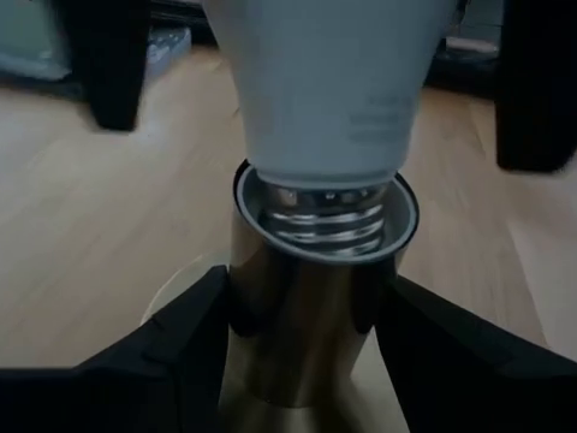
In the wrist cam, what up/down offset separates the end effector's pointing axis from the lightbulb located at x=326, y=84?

5.4 cm up relative to the gripper axis.

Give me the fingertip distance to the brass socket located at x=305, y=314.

approx 2.3 cm

